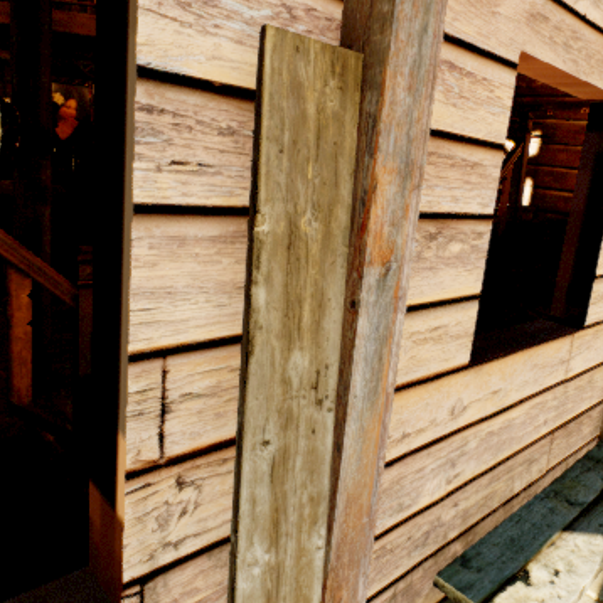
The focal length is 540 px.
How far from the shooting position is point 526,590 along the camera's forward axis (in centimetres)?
179

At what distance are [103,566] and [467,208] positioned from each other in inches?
56.0

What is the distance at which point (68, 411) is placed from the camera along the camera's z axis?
3778 millimetres

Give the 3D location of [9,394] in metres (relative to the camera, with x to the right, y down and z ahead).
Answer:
(-1.24, 0.40, 2.57)

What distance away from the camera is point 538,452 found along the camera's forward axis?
2.65 metres

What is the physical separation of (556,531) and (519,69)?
1.87 m

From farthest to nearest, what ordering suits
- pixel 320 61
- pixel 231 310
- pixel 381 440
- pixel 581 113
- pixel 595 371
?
pixel 581 113, pixel 595 371, pixel 381 440, pixel 231 310, pixel 320 61

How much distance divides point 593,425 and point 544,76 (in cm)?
215

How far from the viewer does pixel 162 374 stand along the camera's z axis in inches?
47.3

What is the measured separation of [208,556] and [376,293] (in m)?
0.78

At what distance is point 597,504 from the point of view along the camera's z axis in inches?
90.7

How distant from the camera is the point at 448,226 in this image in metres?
1.70

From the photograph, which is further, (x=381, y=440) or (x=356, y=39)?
(x=381, y=440)

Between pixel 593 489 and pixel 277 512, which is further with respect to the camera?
pixel 593 489

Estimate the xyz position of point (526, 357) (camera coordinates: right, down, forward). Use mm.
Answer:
(1007, 251, 2296)

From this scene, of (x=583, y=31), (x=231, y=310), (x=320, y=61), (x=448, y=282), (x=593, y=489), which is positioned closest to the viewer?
(x=320, y=61)

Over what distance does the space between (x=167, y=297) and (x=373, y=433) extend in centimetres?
65

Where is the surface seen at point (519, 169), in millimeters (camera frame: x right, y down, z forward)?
(2000, -1210, 4644)

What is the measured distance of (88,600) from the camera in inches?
53.3

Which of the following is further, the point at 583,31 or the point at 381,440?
the point at 583,31

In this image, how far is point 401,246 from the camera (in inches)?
51.9

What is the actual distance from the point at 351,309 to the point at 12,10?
3.31 metres

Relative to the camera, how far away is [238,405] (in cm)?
123
